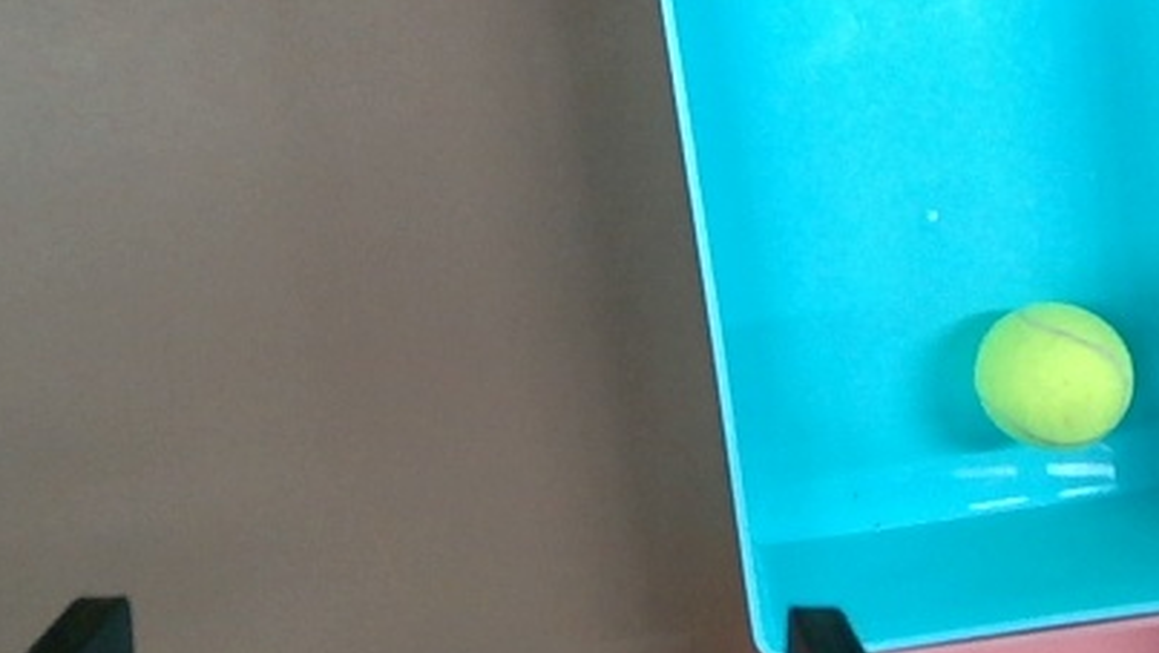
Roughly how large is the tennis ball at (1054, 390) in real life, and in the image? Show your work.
True span ~ 6.5 cm
Endpoints: (1054, 303), (1054, 447)
Span in the image = 447 - 303 = 144 px
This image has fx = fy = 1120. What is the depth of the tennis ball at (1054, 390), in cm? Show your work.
Distance from the camera = focal length * true span / span in the image = 1120 * 6.5 / 144 = 50.6 cm
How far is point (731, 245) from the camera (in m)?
0.540
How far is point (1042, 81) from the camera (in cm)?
52.9
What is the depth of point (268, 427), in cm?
55.5
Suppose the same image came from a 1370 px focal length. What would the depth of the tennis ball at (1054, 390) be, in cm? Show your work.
Distance from the camera = focal length * true span / span in the image = 1370 * 6.5 / 144 = 61.8 cm
